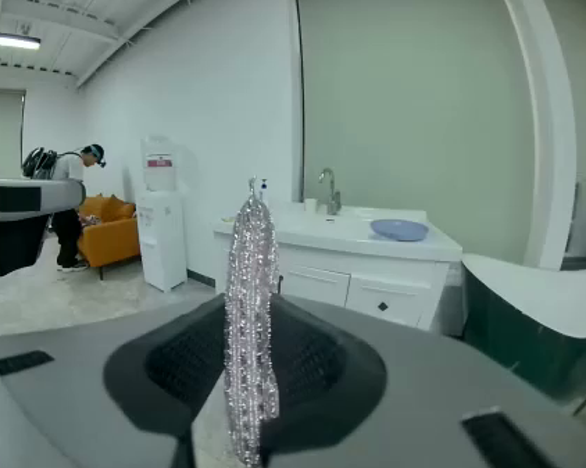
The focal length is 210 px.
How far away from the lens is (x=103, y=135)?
186.7 centimetres

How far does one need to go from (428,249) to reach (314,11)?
161.8 cm

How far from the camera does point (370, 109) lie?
1131mm

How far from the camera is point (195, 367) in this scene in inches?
3.12

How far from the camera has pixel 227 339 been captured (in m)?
0.10

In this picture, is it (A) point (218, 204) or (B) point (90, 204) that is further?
(B) point (90, 204)

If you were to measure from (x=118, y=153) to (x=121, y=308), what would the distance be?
1.80 metres

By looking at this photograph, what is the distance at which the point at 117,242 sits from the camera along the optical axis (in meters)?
1.60

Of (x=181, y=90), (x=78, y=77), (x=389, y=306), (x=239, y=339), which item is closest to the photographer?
(x=239, y=339)

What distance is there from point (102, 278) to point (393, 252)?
234.4cm

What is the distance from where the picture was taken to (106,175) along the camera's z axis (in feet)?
6.68

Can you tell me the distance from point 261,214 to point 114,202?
8.687 ft

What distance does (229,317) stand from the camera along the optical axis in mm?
94

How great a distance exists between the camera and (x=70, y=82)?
1587 mm

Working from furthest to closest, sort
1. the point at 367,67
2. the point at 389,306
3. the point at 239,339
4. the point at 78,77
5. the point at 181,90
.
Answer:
the point at 78,77, the point at 181,90, the point at 367,67, the point at 389,306, the point at 239,339

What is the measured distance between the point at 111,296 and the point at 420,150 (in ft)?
8.30

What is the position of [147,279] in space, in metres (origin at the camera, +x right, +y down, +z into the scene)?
(-1.313, 0.484, 1.680)

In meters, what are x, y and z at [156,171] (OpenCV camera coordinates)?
(-1.059, -0.459, 1.354)

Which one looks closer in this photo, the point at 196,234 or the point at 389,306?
the point at 389,306

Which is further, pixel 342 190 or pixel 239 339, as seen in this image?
pixel 342 190

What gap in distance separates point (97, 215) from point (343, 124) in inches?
104.98

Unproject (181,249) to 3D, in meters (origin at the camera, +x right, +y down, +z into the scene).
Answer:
(-0.977, 0.166, 1.707)

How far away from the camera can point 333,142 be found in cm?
126.1
